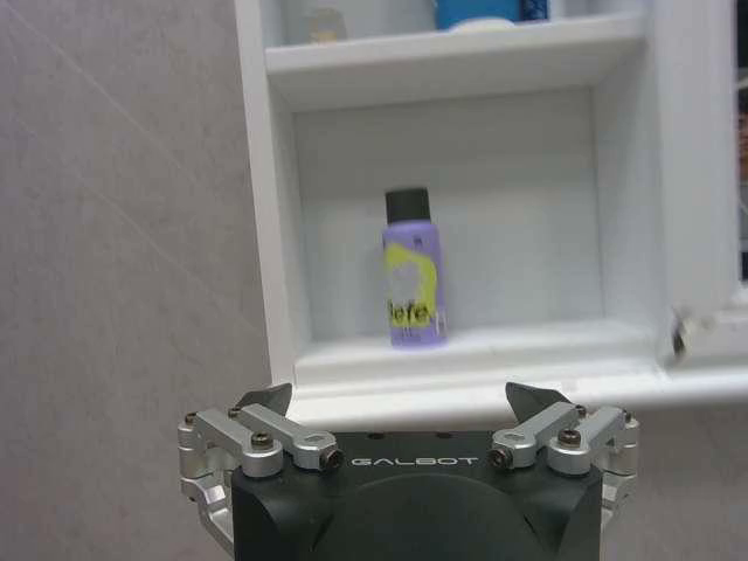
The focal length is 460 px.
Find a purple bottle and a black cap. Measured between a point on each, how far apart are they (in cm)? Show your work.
Purple bottle: at (411, 236), depth ≈ 33.1 cm
Black cap: at (406, 201), depth ≈ 33.6 cm
Offset across the image ≈ 2.7 cm
Depth offset = 33.6 - 33.1 = 0.5 cm
Total distance = √(offset across the image² + depth offset²) = √(2.7² + 0.5²) = 2.7 cm
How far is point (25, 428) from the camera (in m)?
0.431
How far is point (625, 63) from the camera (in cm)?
32.1
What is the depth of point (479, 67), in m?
0.316
